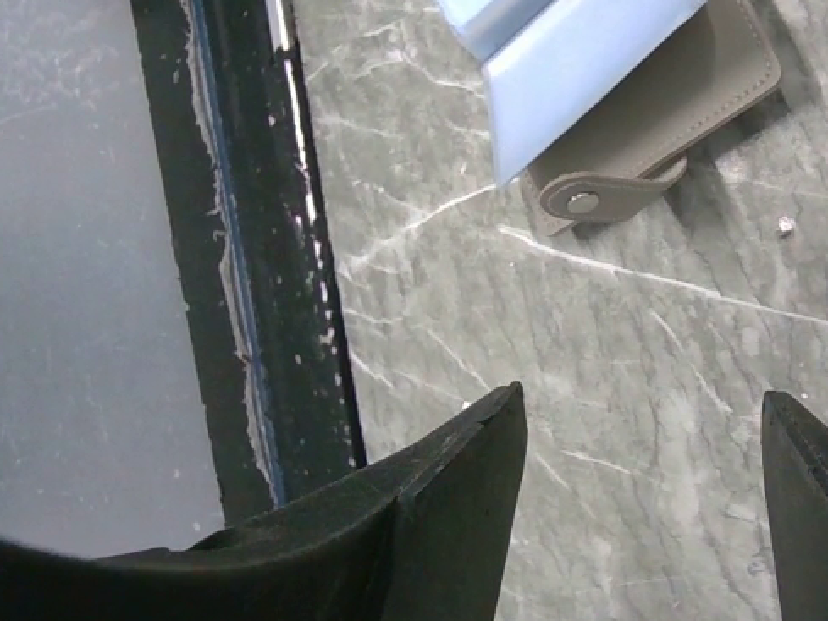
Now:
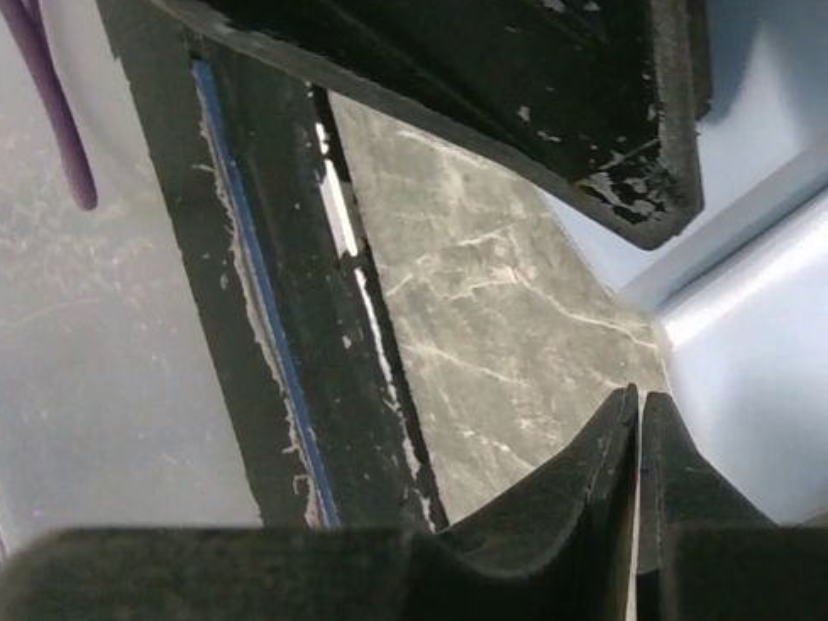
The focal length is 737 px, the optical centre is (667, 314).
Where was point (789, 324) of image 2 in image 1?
[556, 46]
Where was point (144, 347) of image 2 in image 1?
[95, 144]
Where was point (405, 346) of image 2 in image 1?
[317, 119]
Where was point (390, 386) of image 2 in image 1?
[301, 152]
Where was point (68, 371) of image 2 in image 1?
[15, 176]
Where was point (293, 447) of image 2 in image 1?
[217, 210]
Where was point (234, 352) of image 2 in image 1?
[176, 137]
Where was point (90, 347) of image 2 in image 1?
[41, 151]
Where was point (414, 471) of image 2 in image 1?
[311, 219]
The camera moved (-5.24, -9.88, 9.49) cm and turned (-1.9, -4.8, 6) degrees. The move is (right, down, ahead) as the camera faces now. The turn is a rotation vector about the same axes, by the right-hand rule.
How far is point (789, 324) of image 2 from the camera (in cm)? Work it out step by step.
In image 1: (556, 46)
Lens distortion: small
Without the rotation = (556, 46) rotated by (1.9, 4.8, -6) degrees = (589, 31)
Disparity in y = 31 − 324 = -293 px
Pixels from centre = 31 − 314 = -283 px
Depth = (focal length × move down − pixels from centre × move ahead) / disparity = (737 × (-9.88) − (-283) × 9.49) / (-293) = (-7281.56 − (-2685.67)) / (-293) = -4595.89 / (-293) = 15.7 cm
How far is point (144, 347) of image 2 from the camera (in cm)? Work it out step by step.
In image 1: (95, 144)
Lens distortion: small
Without the rotation = (95, 144) rotated by (1.9, 4.8, -6) degrees = (170, 184)
Disparity in y = 184 − 347 = -163 px
Pixels from centre = 184 − 314 = -130 px
Depth = (focal length × move down − pixels from centre × move ahead) / disparity = (737 × (-9.88) − (-130) × 9.49) / (-163) = (-7281.56 − (-1233.7)) / (-163) = -6047.86 / (-163) = 37.1 cm
